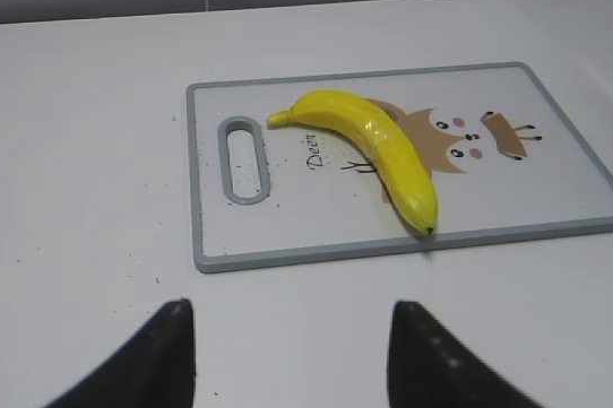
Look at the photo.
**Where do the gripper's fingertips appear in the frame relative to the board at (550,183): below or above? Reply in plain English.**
The gripper's fingertips appear below the board at (550,183) in the frame.

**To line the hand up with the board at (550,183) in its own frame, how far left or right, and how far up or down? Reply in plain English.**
In the tool frame, pointing the fingers straight at the board at (550,183) calls for a shift of 22.7 centimeters to the right and 8.8 centimeters down.

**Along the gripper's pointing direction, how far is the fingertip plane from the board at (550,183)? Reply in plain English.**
The fingertips would draw level with the board after a forward move of 35.7 centimeters.

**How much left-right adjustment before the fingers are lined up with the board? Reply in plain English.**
Compared with the fingertips, the board sits off to the side by 22.7 centimeters to the right.

